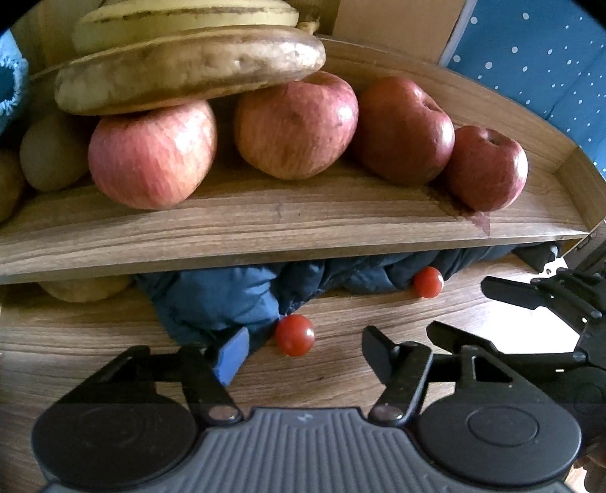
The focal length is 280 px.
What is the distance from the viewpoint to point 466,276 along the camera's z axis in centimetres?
23.8

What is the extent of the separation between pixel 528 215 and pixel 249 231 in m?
0.253

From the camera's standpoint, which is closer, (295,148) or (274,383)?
(295,148)

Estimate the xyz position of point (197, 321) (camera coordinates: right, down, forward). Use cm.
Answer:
(-6.1, 3.3, 14.9)

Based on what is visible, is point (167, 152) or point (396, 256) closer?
point (167, 152)

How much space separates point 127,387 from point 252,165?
0.134 metres

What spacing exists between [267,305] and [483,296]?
0.204 metres

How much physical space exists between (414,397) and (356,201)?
11.9cm

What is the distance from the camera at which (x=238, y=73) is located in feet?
0.265

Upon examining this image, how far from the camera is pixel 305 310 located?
0.635 feet

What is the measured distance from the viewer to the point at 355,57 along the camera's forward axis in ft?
0.475

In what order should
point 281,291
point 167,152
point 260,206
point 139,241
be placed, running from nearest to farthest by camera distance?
point 167,152, point 139,241, point 260,206, point 281,291

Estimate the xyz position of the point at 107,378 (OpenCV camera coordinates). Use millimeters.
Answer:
(-62, 37, 67)

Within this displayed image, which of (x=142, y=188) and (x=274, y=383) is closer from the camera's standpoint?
(x=142, y=188)

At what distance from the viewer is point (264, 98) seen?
113mm

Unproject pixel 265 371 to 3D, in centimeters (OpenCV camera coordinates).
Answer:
(-2.5, 6.9, 16.7)

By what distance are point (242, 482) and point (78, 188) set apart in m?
0.177

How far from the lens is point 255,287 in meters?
0.152

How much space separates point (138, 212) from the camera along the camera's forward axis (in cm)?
12.9

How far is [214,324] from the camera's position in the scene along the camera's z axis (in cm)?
15.1

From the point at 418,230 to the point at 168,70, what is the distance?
0.153m

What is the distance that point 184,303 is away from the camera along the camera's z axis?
0.143m

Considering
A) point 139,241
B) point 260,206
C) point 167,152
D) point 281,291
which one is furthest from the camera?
point 281,291
